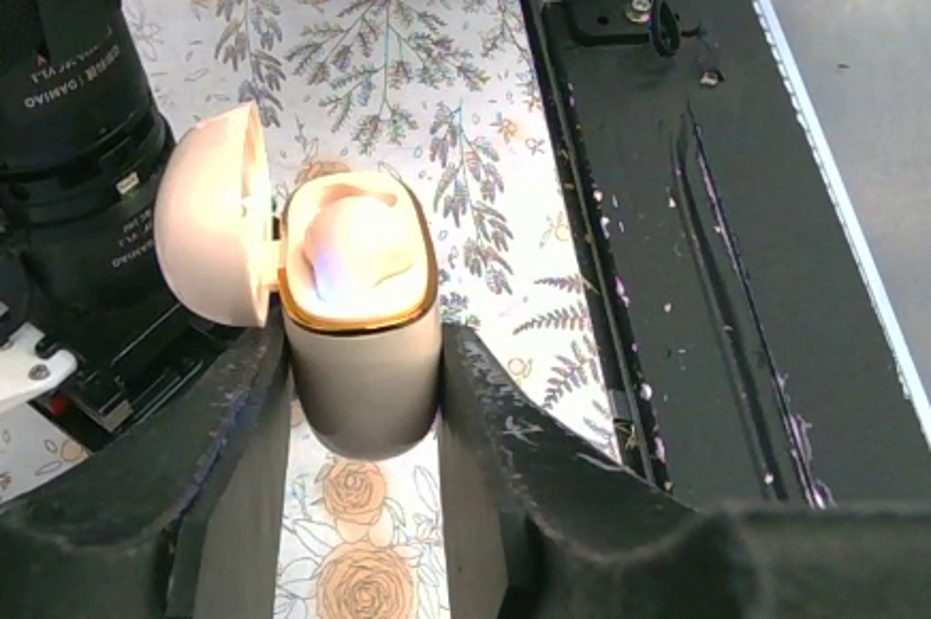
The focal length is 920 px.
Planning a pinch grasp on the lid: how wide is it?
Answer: 1.6 centimetres
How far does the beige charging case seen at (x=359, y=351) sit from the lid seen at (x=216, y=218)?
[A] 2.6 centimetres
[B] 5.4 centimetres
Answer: [A] 2.6 centimetres
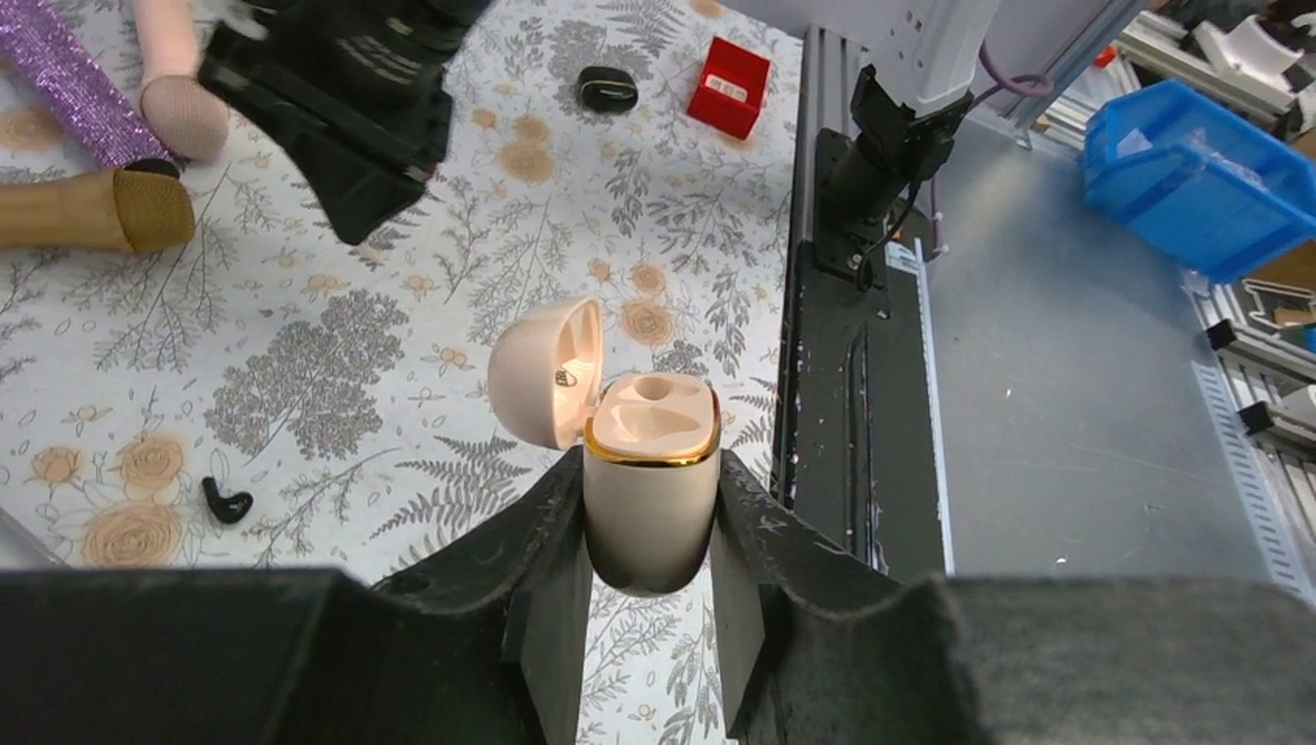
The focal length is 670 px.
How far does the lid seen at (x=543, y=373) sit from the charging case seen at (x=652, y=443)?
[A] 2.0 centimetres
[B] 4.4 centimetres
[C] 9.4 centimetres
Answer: [A] 2.0 centimetres
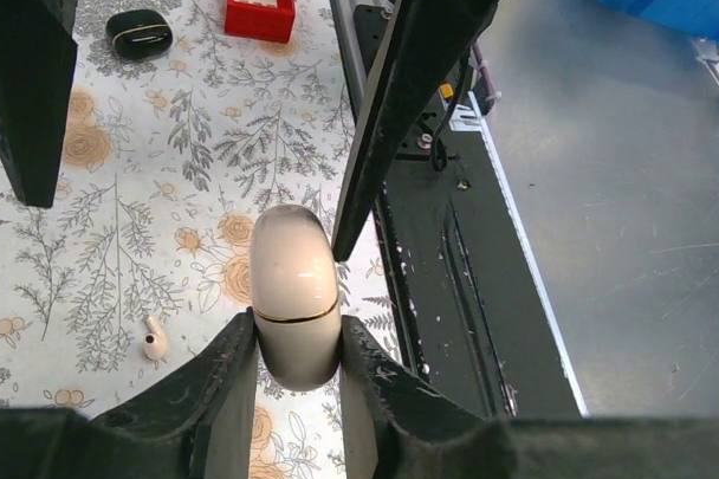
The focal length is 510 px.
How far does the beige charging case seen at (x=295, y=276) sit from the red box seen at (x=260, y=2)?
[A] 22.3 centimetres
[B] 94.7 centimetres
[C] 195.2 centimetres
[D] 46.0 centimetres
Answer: [D] 46.0 centimetres
